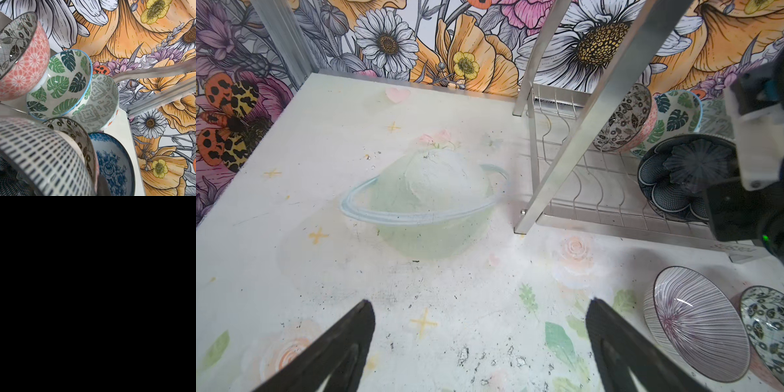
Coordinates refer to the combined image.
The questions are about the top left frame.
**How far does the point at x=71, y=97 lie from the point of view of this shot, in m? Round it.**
0.25 m

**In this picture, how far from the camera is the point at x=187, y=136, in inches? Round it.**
20 in

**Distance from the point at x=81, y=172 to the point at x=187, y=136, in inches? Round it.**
22 in

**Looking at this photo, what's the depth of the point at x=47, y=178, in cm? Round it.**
5 cm

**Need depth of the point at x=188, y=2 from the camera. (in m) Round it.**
0.32 m

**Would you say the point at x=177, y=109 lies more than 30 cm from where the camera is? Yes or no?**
Yes

